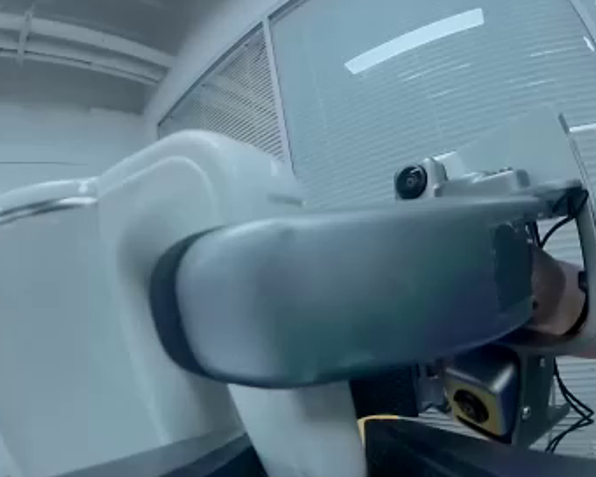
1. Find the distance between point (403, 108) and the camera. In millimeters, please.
765
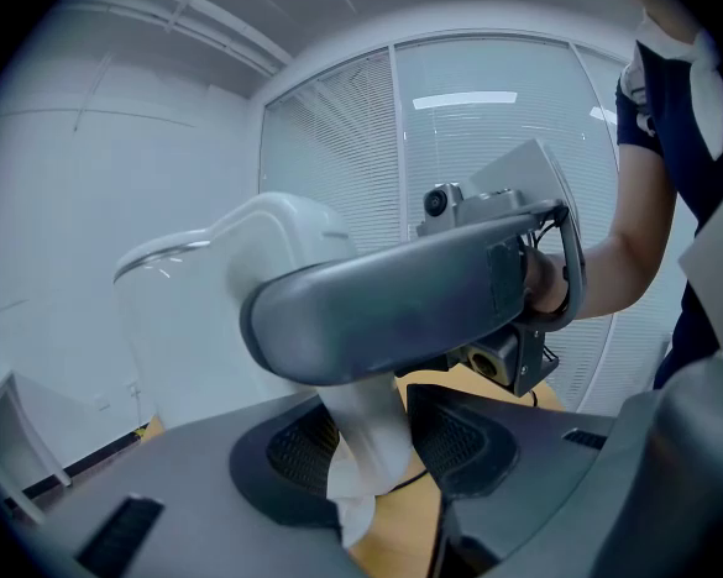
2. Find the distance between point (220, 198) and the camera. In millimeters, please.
1126
